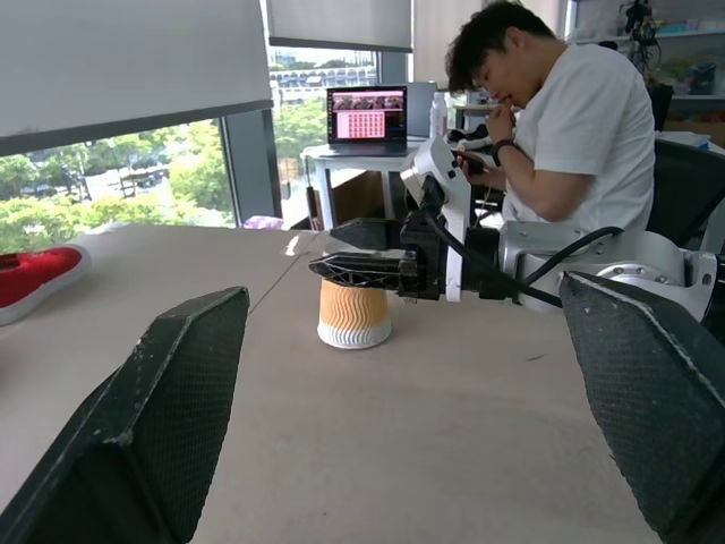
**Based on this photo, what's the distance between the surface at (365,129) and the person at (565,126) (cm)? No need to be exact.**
80 cm

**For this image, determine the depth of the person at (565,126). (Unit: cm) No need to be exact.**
84 cm

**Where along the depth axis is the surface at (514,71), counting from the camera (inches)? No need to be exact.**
36 in

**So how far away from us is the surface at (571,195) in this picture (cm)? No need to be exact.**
88 cm

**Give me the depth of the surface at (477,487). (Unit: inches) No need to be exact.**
11 in

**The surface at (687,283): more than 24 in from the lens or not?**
No

